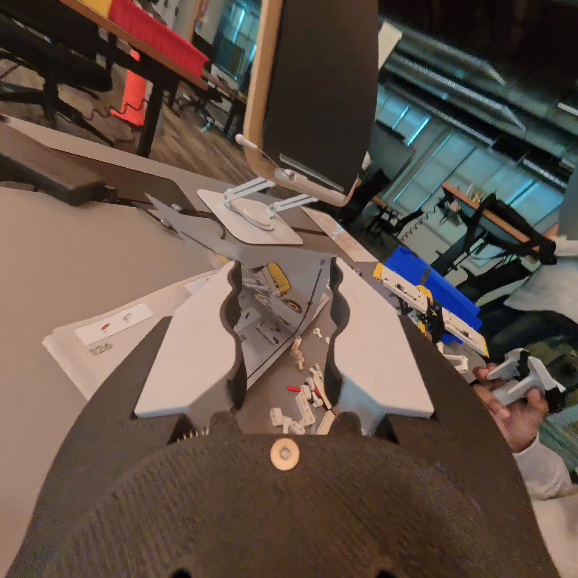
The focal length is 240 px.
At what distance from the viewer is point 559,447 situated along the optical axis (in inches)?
101.37

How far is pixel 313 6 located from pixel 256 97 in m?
0.146

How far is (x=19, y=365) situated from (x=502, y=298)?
9.667 ft

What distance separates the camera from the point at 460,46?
12.314 ft

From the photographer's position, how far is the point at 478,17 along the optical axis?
126.51 inches

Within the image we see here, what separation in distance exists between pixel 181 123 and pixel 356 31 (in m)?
3.919

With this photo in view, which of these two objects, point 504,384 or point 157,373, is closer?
point 157,373

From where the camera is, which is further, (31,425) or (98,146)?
(98,146)

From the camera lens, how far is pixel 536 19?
2.788 m

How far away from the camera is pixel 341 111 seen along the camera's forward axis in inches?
16.20

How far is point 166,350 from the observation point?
0.078 metres

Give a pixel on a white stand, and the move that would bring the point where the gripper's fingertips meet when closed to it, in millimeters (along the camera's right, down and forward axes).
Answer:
(250, 222), offset (-81, -124, 352)

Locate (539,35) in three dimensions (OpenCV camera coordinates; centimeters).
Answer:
(302.6, -305.9, 293.1)

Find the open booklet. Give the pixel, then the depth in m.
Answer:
[125, 328], 0.196 m

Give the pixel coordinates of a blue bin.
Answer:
(444, 287)

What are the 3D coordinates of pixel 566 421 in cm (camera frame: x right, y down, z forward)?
(329.3, 157.8, 287.9)

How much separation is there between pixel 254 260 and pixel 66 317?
152mm

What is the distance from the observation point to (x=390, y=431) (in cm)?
6.0

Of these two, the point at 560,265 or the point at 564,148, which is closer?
the point at 560,265

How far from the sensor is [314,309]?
8.70 inches

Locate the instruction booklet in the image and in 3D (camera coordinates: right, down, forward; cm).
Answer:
[275, 297], at (-1.3, 0.8, 22.7)
